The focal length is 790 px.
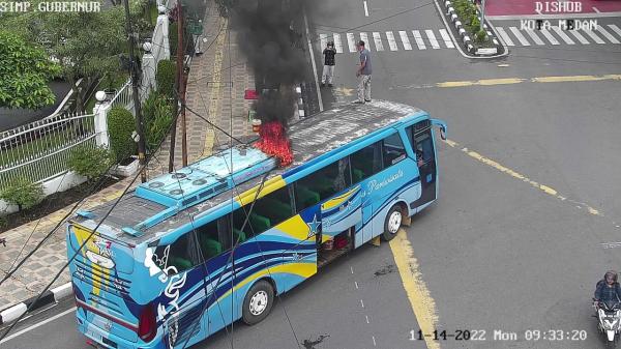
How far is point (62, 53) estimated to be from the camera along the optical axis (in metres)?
18.1

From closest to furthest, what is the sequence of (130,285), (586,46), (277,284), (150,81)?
(130,285) → (277,284) → (150,81) → (586,46)

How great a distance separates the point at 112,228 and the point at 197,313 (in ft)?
5.44

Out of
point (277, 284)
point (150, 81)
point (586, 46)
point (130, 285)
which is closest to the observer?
point (130, 285)

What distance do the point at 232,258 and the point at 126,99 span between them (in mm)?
8478

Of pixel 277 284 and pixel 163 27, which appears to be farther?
pixel 163 27

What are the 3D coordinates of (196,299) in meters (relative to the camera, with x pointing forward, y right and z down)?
(10.80, -1.55, 1.70)

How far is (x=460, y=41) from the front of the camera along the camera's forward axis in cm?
2606

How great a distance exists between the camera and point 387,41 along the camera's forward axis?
26.3 meters

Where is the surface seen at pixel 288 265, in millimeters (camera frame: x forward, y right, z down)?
(12219, -342, 1400)

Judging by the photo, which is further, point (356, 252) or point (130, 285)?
point (356, 252)

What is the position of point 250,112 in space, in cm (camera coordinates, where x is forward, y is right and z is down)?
(1997, -149, -156)

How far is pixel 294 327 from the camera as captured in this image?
11.8 meters

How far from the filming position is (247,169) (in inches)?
464

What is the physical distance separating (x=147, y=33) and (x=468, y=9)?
11533 millimetres

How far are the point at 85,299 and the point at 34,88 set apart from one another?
720cm

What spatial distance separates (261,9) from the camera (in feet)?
42.5

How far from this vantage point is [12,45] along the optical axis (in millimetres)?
16578

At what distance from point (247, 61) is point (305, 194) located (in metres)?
2.75

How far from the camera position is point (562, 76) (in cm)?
2256

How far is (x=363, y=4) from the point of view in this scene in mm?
30641

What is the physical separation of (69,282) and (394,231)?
18.8 ft

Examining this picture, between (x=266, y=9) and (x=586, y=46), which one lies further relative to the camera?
(x=586, y=46)
